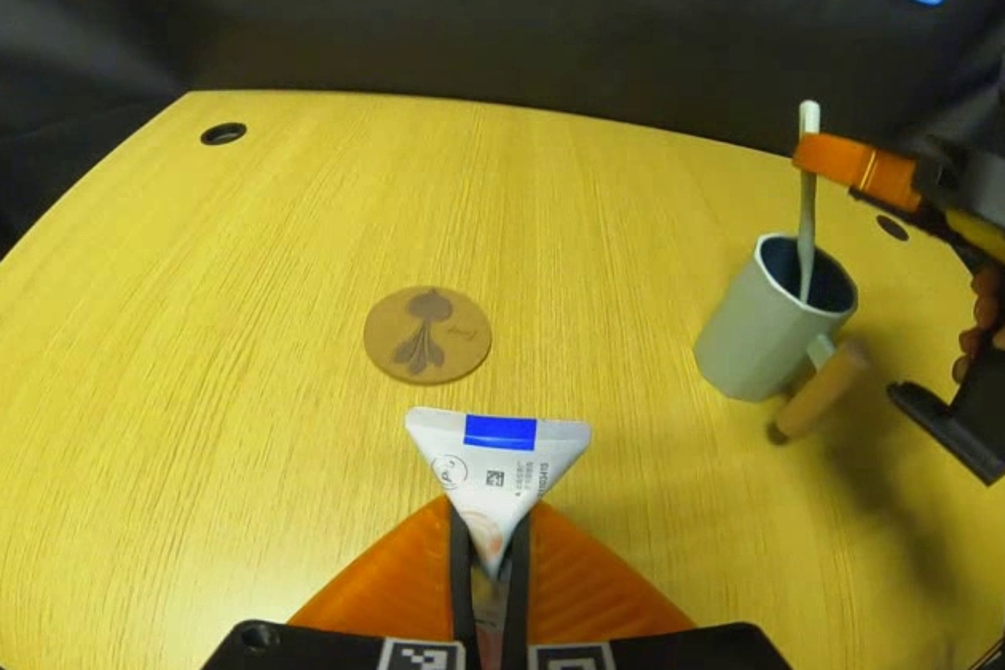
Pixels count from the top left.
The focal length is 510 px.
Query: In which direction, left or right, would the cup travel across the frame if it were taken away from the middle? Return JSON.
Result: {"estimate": "right"}
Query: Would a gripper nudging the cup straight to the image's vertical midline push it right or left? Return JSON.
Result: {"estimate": "left"}
